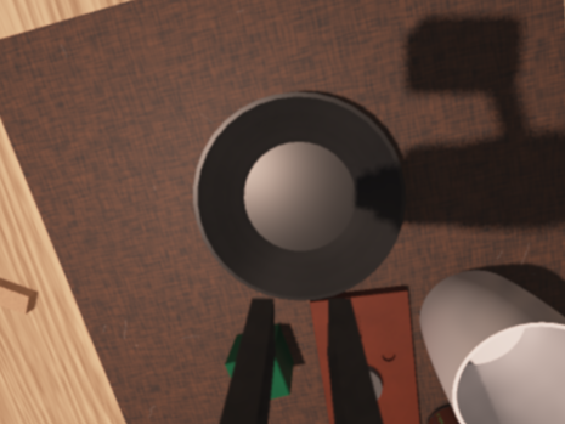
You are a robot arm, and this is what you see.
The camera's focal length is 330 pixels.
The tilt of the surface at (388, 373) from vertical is 90°.
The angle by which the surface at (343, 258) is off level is 33°.
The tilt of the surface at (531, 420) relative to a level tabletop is 89°.
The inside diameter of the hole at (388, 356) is 11 millimeters.
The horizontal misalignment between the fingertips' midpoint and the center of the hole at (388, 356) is 144 millimeters.
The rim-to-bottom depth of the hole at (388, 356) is 4 millimeters.
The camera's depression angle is 75°.
